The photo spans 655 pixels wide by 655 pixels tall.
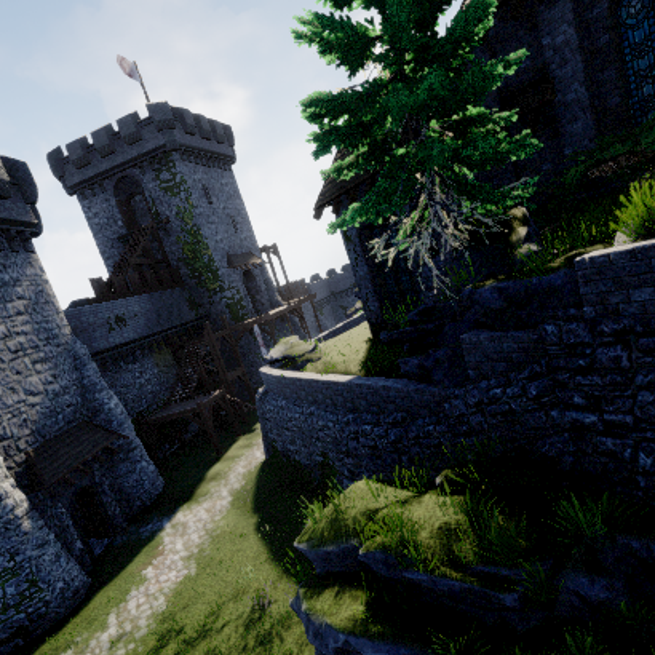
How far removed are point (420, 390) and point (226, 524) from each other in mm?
11773

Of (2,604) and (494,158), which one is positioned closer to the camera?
(494,158)

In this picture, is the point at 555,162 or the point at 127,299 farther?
the point at 127,299

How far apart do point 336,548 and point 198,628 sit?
7232 millimetres

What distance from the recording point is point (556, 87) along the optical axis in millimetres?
15068

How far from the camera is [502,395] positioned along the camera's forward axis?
31.2 feet

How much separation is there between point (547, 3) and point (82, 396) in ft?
76.5

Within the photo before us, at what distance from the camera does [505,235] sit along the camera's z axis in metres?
11.5

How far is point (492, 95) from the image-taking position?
17027 mm

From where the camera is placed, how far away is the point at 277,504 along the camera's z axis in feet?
64.4

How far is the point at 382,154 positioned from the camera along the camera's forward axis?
38.7 ft

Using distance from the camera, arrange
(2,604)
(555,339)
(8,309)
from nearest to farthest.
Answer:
(555,339) < (2,604) < (8,309)

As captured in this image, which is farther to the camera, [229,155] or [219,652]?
[229,155]

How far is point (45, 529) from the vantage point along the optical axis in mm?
18144

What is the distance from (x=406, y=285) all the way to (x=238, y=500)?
11.5 m

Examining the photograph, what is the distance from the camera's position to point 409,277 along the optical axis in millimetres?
18792

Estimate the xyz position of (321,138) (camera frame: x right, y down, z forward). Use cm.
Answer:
(-8, -382, 1105)

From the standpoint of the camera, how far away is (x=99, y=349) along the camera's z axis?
29.5 meters

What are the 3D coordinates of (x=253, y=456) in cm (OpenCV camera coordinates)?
(-393, 698, 2695)

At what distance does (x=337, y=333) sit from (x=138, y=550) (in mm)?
16499

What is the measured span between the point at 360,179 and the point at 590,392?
42.9 ft

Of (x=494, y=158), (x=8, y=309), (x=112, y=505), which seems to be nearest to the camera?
(x=494, y=158)

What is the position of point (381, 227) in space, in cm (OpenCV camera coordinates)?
(204, -360, 1950)
